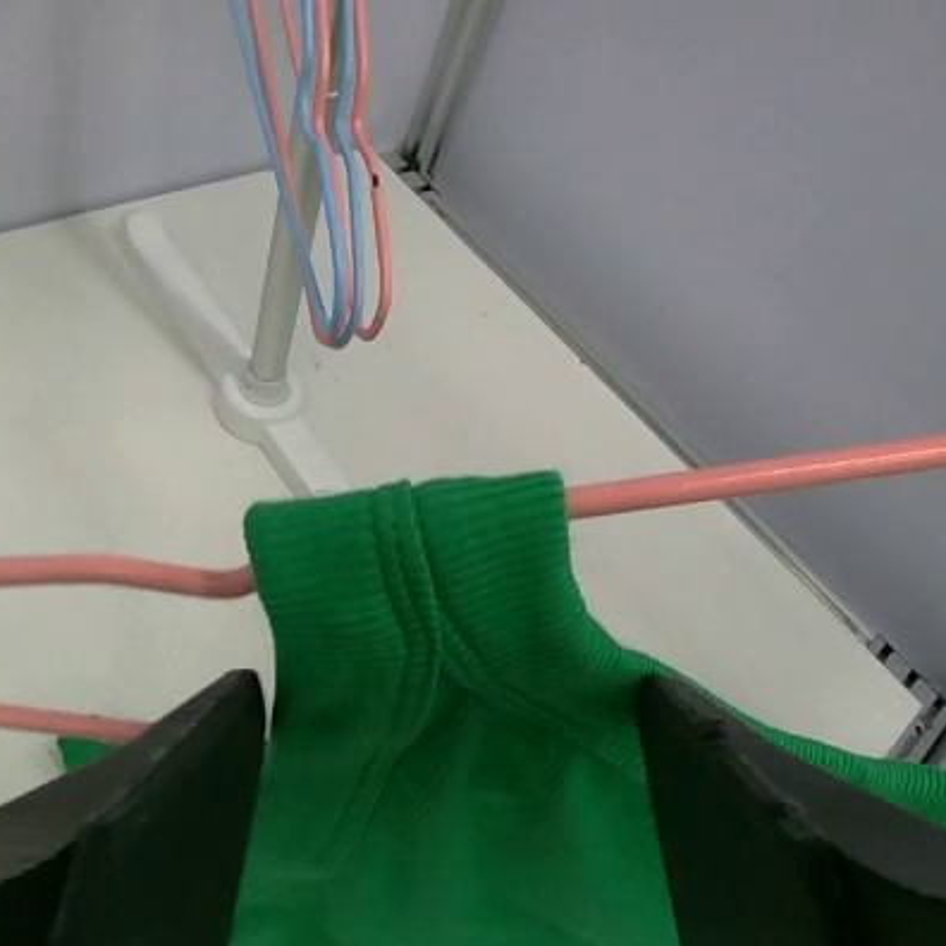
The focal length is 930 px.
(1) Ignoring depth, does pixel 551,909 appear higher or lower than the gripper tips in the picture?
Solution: Lower
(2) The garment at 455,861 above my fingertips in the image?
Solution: No
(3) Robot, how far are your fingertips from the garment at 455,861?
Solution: Around 5 cm
